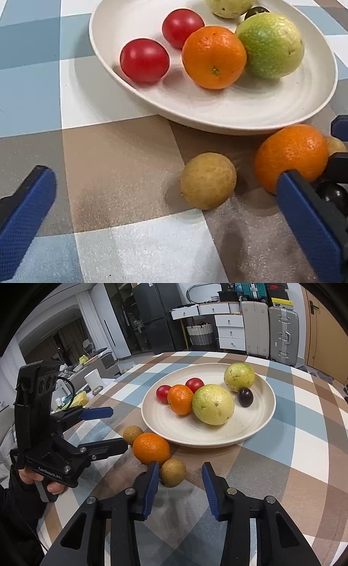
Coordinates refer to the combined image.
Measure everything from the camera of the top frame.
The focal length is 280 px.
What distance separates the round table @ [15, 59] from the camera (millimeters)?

The camera is 215mm from the round table @ [15, 59].

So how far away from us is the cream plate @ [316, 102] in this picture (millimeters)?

I'd estimate 200mm.

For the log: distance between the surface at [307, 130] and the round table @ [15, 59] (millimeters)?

~246mm

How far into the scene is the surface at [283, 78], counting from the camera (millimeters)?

About 234mm.

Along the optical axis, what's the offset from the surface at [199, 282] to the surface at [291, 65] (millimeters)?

The surface at [291, 65] is 59mm farther back.

